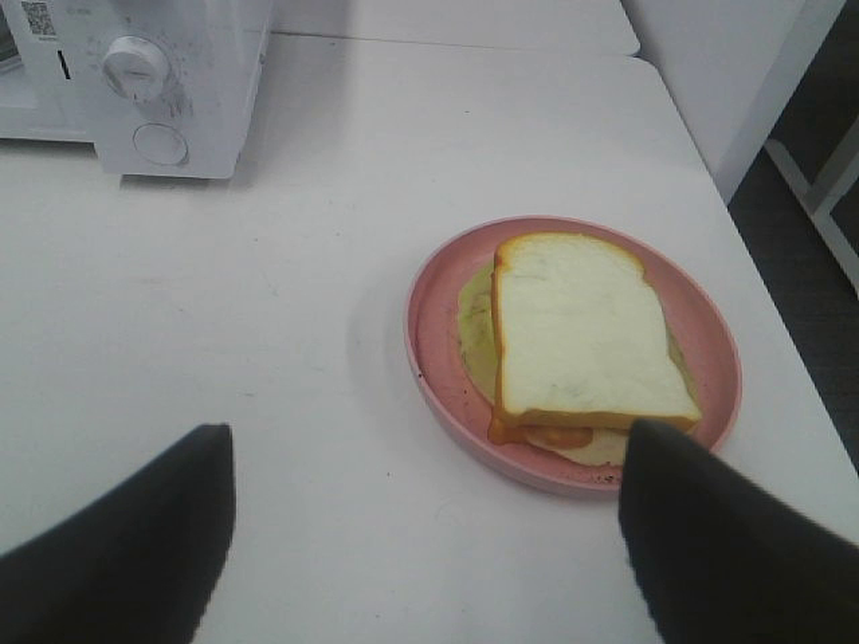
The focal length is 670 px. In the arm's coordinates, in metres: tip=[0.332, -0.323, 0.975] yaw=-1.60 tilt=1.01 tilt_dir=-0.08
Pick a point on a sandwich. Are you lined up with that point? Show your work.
Sandwich: at (571, 352)
Where the gripper would land if lowered straight down: below the picture
Offset right in the picture ~ 0.105 m
Offset up in the picture ~ 0.154 m
Picture right, in the arm's axes = (cos(yaw), sin(yaw)) = (cos(-1.60), sin(-1.60)) = (-0.029, -1.000)
Picture up, in the arm's axes = (-sin(yaw), cos(yaw)) = (1.000, -0.029)
Move = offset right * picture right + offset up * picture up = 0.105 * (-0.029, -1.000) + 0.154 * (1.000, -0.029) = (0.151, -0.109) m
Target = tip + move = (0.332, -0.323) + (0.151, -0.109) = (0.483, -0.432) m
Distance to move = sqrt(0.151**2 + (-0.109)**2) = 0.186 m
Lined up (within 0.02 m)? 0.186 >= 0.02, so no
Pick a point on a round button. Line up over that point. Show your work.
Round button: at (159, 144)
Where the gripper would land if lowered straight down: below the picture
Offset right in the picture ~ -0.166 m
Offset up in the picture ~ 0.328 m
Picture right, in the arm's axes = (cos(yaw), sin(yaw)) = (cos(-1.60), sin(-1.60)) = (-0.029, -1.000)
Picture up, in the arm's axes = (-sin(yaw), cos(yaw)) = (1.000, -0.029)
Move = offset right * picture right + offset up * picture up = -0.166 * (-0.029, -1.000) + 0.328 * (1.000, -0.029) = (0.333, 0.156) m
Target = tip + move = (0.332, -0.323) + (0.333, 0.156) = (0.665, -0.167) m
Distance to move = sqrt(0.333**2 + 0.156**2) = 0.368 m
Lined up already (within 0.02 m)? 0.368 >= 0.02, so no
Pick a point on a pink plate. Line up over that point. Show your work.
Pink plate: at (702, 334)
Where the gripper would land if lowered straight down: below the picture
Offset right in the picture ~ 0.206 m
Offset up in the picture ~ 0.194 m
Picture right, in the arm's axes = (cos(yaw), sin(yaw)) = (cos(-1.60), sin(-1.60)) = (-0.029, -1.000)
Picture up, in the arm's axes = (-sin(yaw), cos(yaw)) = (1.000, -0.029)
Move = offset right * picture right + offset up * picture up = 0.206 * (-0.029, -1.000) + 0.194 * (1.000, -0.029) = (0.188, -0.212) m
Target = tip + move = (0.332, -0.323) + (0.188, -0.212) = (0.520, -0.535) m
Distance to move = sqrt(0.188**2 + (-0.212)**2) = 0.283 m
Lined up already (within 0.02 m)? 0.283 >= 0.02, so no
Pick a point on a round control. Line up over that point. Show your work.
Round control: at (136, 66)
Where the gripper would land if lowered straight down: below the picture
Offset right in the picture ~ -0.162 m
Offset up in the picture ~ 0.317 m
Picture right, in the arm's axes = (cos(yaw), sin(yaw)) = (cos(-1.60), sin(-1.60)) = (-0.029, -1.000)
Picture up, in the arm's axes = (-sin(yaw), cos(yaw)) = (1.000, -0.029)
Move = offset right * picture right + offset up * picture up = -0.162 * (-0.029, -1.000) + 0.317 * (1.000, -0.029) = (0.322, 0.153) m
Target = tip + move = (0.332, -0.323) + (0.322, 0.153) = (0.654, -0.170) m
Distance to move = sqrt(0.322**2 + 0.153**2) = 0.357 m
Lined up already (within 0.02 m)? 0.357 >= 0.02, so no
